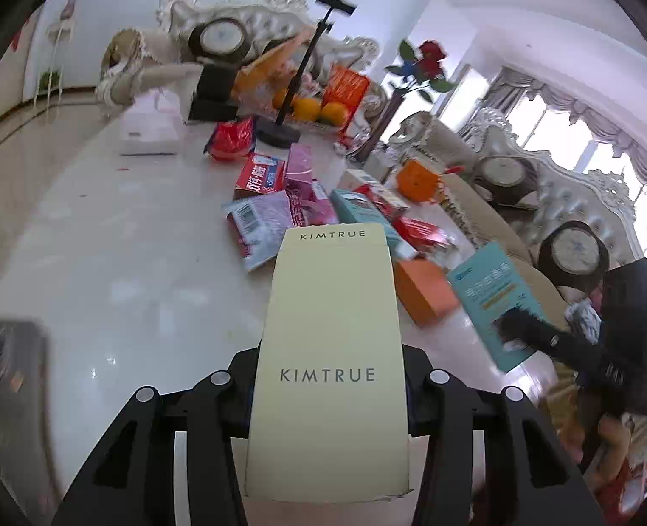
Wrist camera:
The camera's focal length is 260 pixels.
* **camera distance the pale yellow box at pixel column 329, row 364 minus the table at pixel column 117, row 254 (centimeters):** -8.7
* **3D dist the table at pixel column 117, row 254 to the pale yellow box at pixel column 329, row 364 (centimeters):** 19.2
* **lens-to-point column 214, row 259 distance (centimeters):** 20.5
